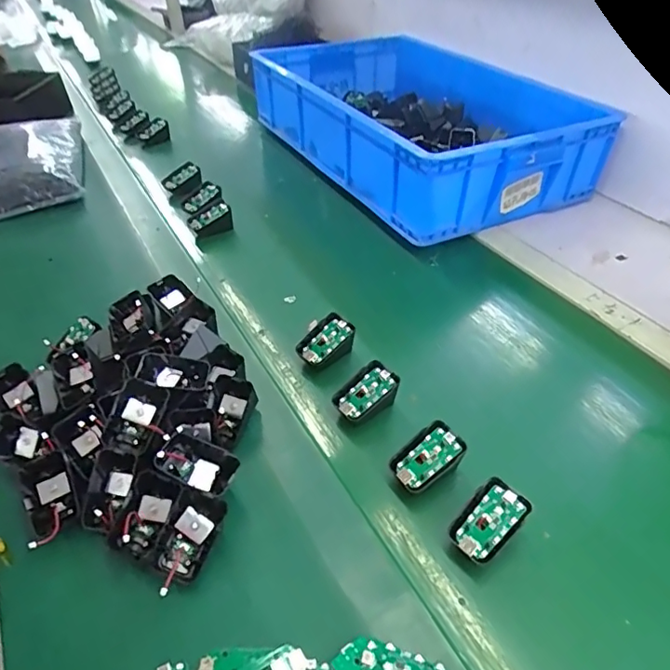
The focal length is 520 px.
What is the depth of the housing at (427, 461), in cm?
49.6
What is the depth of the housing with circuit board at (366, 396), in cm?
56.0
